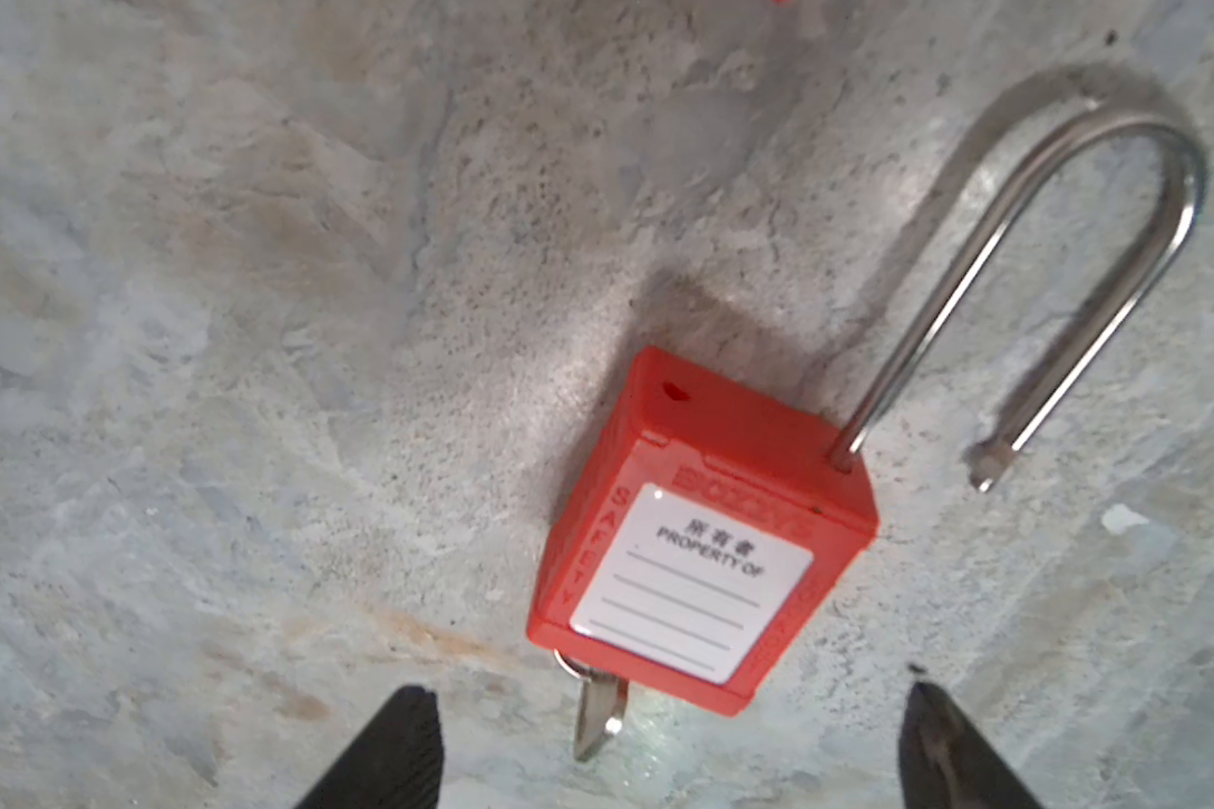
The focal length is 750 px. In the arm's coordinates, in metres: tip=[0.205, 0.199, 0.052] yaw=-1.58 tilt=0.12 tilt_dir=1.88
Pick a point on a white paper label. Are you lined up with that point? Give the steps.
White paper label: pixel (691, 586)
Going straight down, the gripper lands at: (659, 588)
Offset right in the picture ≈ 0.005 m
Offset up in the picture ≈ 0.001 m
Picture right, in the arm's axes = (cos(yaw), sin(yaw)) = (cos(-1.58), sin(-1.58)) = (-0.009, -1.000)
Picture up, in the arm's axes = (-sin(yaw), cos(yaw)) = (1.000, -0.009)
Move = offset right × picture right + offset up × picture up = 0.005 × (-0.009, -1.000) + 0.001 × (1.000, -0.009) = (0.001, -0.005) m
Goal = tip + move = (0.205, 0.199) + (0.001, -0.005) = (0.206, 0.194) m
Length of the move = √(0.001² + (-0.005)²) = 0.005 m
Lined up (within 0.02 m)? 0.005 < 0.02, so yes
